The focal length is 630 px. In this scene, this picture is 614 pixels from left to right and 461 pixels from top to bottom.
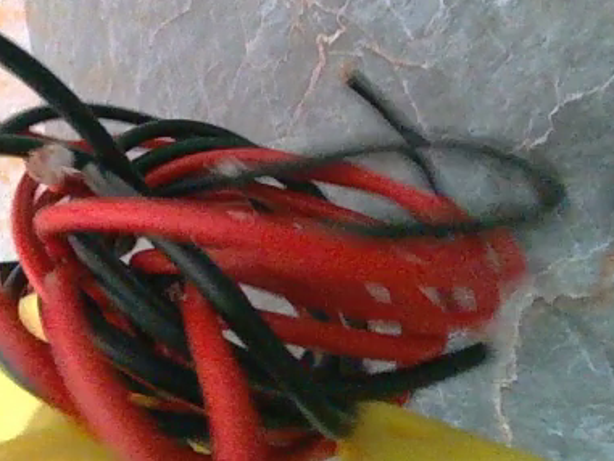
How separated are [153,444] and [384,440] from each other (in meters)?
0.03

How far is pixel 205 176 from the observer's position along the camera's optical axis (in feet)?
0.37

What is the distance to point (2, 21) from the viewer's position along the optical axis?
608 millimetres

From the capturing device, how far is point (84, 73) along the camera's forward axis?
41.1 centimetres

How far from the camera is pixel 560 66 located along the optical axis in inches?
4.94

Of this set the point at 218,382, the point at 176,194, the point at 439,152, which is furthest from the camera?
the point at 439,152

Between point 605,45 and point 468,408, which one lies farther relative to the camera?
point 468,408

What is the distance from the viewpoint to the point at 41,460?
0.07 meters

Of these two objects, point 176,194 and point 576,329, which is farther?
point 576,329

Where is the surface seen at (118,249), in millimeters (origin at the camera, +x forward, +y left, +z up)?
(86, 26, -3)

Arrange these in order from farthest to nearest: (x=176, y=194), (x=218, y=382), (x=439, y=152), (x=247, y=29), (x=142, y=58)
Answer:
1. (x=142, y=58)
2. (x=247, y=29)
3. (x=439, y=152)
4. (x=176, y=194)
5. (x=218, y=382)

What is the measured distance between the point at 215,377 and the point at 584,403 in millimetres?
96

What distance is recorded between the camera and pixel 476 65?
142 mm

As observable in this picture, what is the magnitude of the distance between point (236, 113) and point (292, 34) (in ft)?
0.17

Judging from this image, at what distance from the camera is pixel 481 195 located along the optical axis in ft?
0.49

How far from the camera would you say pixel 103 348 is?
3.16 inches

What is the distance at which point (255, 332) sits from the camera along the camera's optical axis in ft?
0.25

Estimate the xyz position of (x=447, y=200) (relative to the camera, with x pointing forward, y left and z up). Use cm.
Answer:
(15.5, -3.4, 0.7)

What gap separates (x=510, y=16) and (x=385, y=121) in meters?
0.05

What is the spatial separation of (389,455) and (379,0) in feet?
0.41

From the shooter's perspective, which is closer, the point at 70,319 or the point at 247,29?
the point at 70,319

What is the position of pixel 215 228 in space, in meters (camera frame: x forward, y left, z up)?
(0.076, 0.011, 0.000)

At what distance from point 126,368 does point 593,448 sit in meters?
0.10
